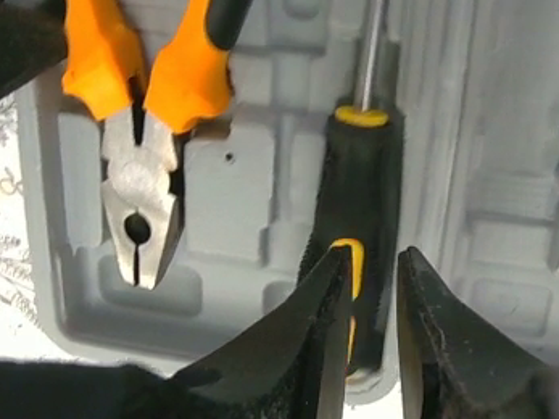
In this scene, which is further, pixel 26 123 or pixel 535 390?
pixel 26 123

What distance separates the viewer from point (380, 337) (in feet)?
0.65

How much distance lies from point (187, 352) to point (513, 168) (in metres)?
0.12

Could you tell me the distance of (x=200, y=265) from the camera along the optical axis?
8.47 inches

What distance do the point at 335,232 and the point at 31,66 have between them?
96 millimetres

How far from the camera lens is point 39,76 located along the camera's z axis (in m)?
0.20

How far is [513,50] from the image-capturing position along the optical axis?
168 mm

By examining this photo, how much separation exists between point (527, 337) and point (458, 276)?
0.03m

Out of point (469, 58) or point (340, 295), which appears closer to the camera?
point (340, 295)

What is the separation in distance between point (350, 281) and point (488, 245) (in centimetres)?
8.3

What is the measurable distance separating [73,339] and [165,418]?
0.20m

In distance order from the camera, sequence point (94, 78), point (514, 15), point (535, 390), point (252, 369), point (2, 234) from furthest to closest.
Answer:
point (2, 234)
point (94, 78)
point (514, 15)
point (252, 369)
point (535, 390)

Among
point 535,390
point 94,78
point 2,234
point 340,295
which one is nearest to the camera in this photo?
point 535,390

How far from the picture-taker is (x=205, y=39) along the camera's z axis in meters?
0.18

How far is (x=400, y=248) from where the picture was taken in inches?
7.48

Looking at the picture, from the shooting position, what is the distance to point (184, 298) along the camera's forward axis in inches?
8.81

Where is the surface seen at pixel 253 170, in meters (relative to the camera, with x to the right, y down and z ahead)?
(-0.007, -0.012, 0.190)

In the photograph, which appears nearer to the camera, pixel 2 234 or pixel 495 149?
pixel 495 149

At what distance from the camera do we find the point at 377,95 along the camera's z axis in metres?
0.17

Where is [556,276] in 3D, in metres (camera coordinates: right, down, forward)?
(0.088, 0.021, 0.191)

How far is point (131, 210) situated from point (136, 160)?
1.7cm

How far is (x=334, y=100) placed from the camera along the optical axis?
0.18 metres

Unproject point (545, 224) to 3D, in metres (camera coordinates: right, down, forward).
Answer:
(0.083, 0.005, 0.188)
